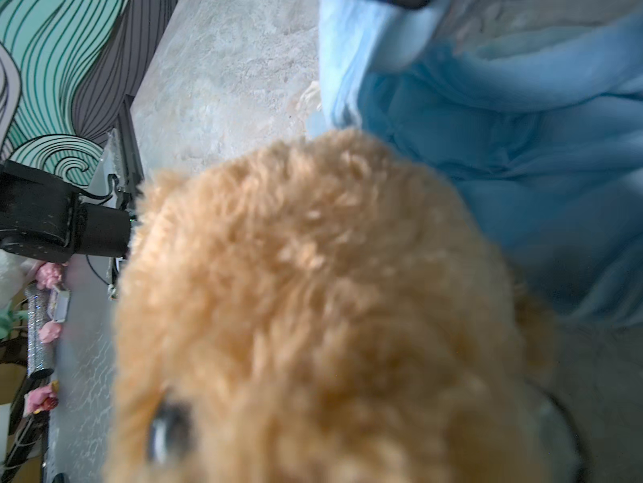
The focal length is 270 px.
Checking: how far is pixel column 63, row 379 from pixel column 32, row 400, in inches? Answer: 2.1 inches
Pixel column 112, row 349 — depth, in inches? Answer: 14.9 inches
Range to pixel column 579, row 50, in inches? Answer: 4.3 inches
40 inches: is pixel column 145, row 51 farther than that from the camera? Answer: nope
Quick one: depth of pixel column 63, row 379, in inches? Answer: 19.9 inches
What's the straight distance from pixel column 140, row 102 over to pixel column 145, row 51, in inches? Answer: 3.9 inches
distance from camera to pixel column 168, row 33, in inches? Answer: 16.6 inches
